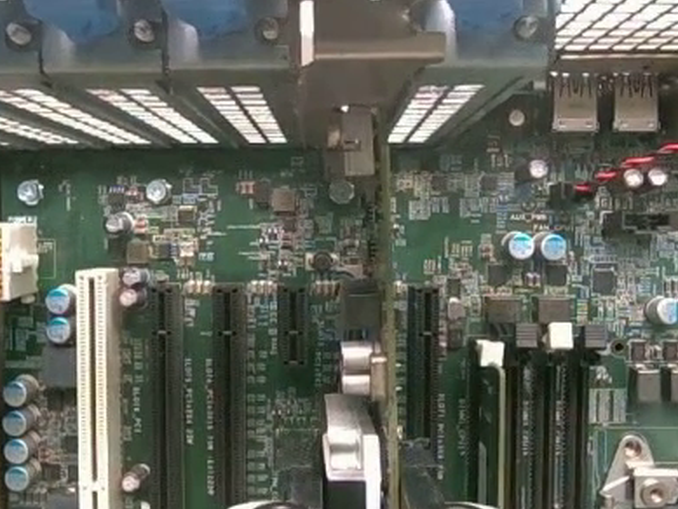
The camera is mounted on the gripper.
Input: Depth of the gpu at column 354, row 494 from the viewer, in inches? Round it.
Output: 5 in.
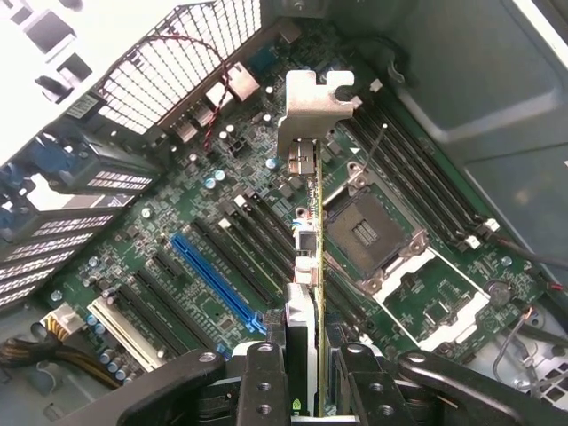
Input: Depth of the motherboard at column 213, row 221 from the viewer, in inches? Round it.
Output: 11 in.
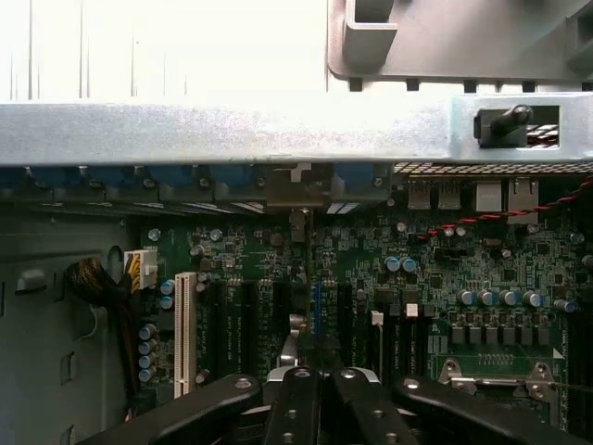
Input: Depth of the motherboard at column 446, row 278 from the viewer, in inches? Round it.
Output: 9 in.
